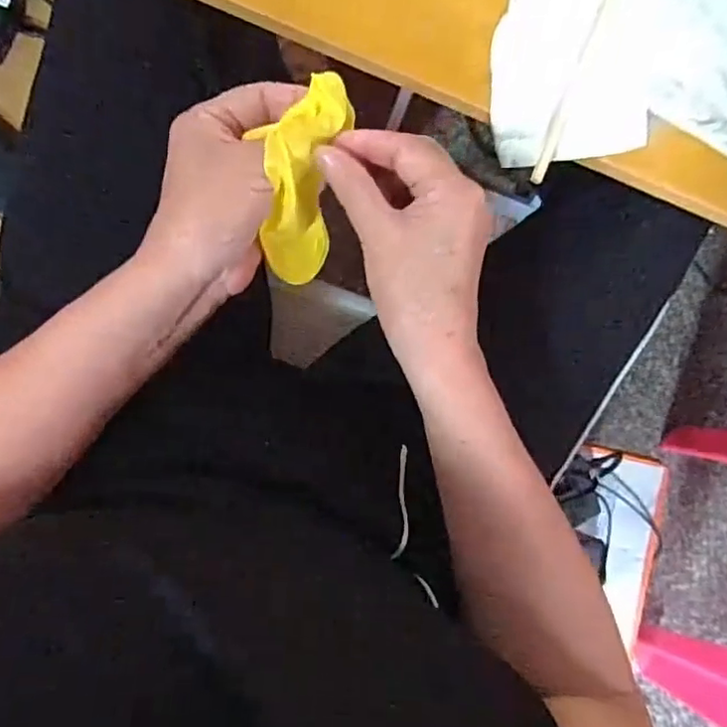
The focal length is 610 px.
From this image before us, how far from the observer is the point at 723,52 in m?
0.43

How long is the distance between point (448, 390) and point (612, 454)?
1.607 ft

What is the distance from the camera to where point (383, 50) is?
42.1cm

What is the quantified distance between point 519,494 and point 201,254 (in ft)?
0.67

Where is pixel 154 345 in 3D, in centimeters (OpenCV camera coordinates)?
(-10.8, -0.9, 31.0)

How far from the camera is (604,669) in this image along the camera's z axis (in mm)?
319

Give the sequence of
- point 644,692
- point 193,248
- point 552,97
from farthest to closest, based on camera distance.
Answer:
point 644,692, point 552,97, point 193,248

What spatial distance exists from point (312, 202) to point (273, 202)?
32 millimetres

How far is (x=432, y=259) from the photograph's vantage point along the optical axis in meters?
0.30

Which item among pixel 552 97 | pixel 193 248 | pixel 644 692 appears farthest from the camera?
pixel 644 692

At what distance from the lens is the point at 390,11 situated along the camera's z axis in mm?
419

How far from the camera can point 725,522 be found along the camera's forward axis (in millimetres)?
947

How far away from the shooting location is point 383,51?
42.2 cm

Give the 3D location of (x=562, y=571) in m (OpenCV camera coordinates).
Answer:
(0.106, 0.112, 0.327)

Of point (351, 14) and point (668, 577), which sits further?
point (668, 577)

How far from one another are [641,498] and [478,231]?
54.9 cm

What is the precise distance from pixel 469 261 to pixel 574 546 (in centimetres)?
16.9

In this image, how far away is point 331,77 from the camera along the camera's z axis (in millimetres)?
309

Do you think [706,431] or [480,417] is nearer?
[480,417]

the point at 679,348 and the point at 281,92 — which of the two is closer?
the point at 281,92

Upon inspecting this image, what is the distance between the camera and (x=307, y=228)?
353 mm

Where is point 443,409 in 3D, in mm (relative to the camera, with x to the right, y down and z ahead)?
(41, 24, 313)

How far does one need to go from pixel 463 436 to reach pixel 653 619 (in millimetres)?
793
